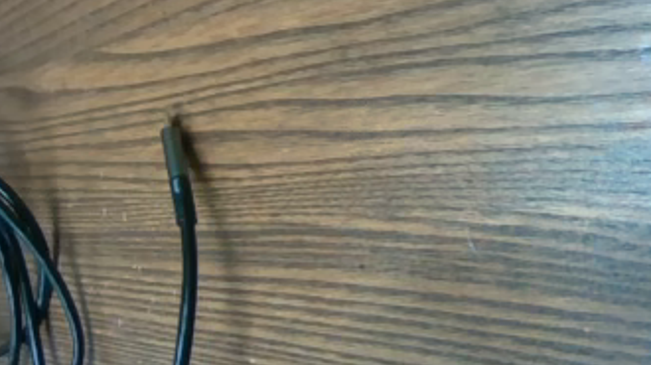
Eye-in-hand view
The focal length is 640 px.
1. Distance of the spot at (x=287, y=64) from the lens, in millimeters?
approximately 202 millimeters
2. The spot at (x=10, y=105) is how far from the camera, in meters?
approximately 0.297 meters
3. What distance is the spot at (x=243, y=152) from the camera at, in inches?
approximately 8.4 inches
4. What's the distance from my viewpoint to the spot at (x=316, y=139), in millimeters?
approximately 197 millimeters
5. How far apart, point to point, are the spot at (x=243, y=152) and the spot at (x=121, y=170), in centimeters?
approximately 6.5 centimeters
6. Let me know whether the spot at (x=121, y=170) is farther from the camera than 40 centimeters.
no
